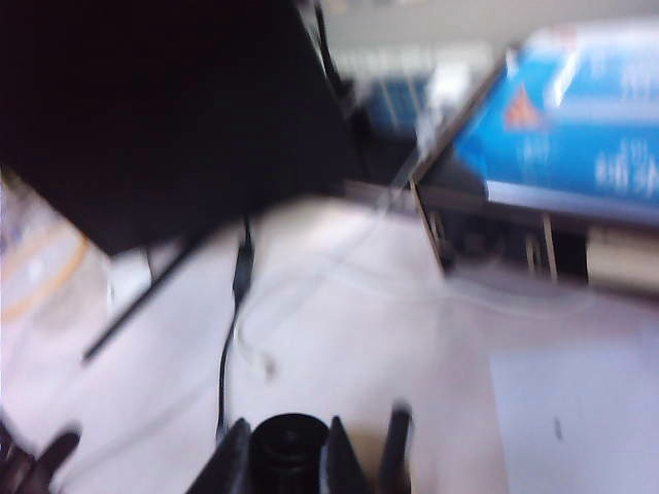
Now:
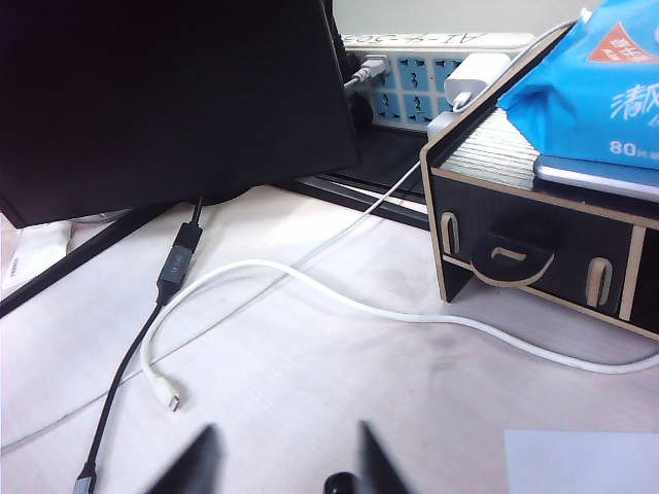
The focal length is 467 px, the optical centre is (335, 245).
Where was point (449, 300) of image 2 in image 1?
[446, 278]
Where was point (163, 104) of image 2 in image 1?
[217, 158]
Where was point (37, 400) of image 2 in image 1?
[167, 384]
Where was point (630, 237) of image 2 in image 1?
[543, 229]
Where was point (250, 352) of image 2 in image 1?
[312, 329]
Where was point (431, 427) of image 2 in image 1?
[442, 361]
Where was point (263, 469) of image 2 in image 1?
[337, 403]
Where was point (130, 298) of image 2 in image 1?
[212, 302]
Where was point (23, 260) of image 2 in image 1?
[117, 284]
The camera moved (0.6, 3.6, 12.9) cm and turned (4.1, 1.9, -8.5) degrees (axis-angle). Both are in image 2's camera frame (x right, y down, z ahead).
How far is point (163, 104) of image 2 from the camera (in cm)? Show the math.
Same point in image 1: (217, 158)
Lens distortion: small
Corrected for the turn = (217, 158) rotated by (-4.1, -1.9, 8.5) degrees = (214, 174)
Disparity in y = 174 - 104 = 70 px
Pixels from centre = 174 - 245 = -71 px
Depth = (focal length * move down - pixels from centre * move ahead) / disparity = (467 * 3.6 - (-71) * 12.9) / 70 = (1681.2 - (-915.9)) / 70 = 2597.1 / 70 = 37.1 cm
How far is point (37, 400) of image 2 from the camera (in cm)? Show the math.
Same point in image 1: (167, 384)
Lens distortion: small
Corrected for the turn = (167, 384) rotated by (-4.1, -1.9, 8.5) degrees = (123, 394)
Disparity in x = 123 - 37 = 86 px
Pixels from centre = 123 - 335 = -212 px
Depth = (focal length * move right - pixels from centre * move ahead) / disparity = (467 * 0.6 - (-212) * 12.9) / 86 = (280.2 - (-2734.8)) / 86 = 3015 / 86 = 35.1 cm
